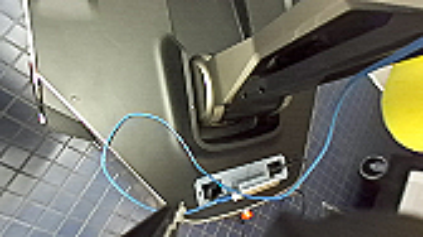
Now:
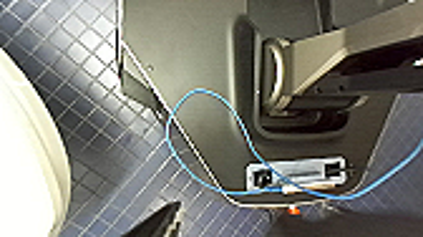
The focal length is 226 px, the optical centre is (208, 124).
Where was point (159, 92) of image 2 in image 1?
[89, 122]
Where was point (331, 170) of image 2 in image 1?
[275, 167]
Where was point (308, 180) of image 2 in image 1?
[255, 182]
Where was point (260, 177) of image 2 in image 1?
[210, 190]
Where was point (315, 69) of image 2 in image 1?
[238, 82]
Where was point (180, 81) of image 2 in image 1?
[111, 108]
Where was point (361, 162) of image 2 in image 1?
[298, 155]
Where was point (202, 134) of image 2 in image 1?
[143, 158]
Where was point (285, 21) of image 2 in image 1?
[210, 37]
